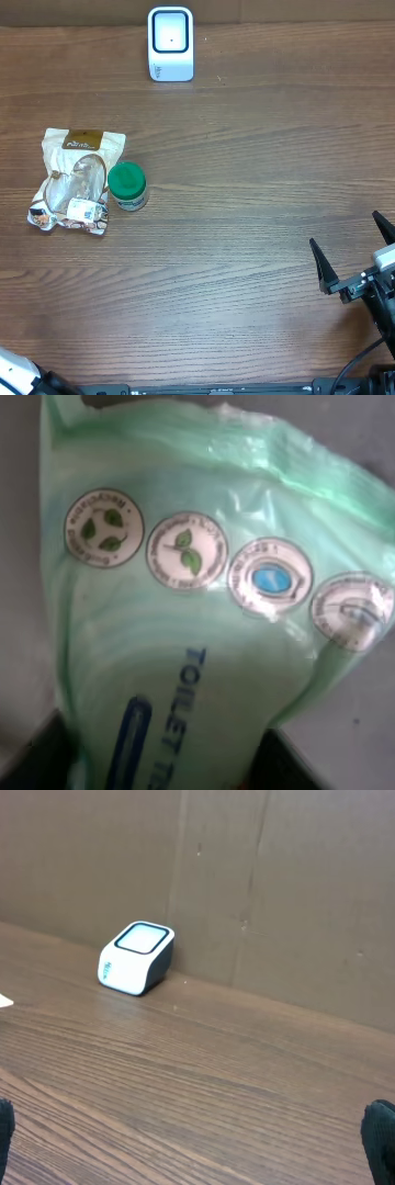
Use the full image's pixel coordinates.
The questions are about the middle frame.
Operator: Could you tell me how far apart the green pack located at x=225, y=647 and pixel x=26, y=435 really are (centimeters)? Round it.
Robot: around 7 cm
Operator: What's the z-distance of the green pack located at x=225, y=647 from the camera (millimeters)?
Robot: around 73 mm
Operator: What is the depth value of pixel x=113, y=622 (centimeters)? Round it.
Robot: around 7 cm
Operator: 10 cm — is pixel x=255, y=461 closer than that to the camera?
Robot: yes
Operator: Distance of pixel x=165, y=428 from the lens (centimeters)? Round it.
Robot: around 7 cm
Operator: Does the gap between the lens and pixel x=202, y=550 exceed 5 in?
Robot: no
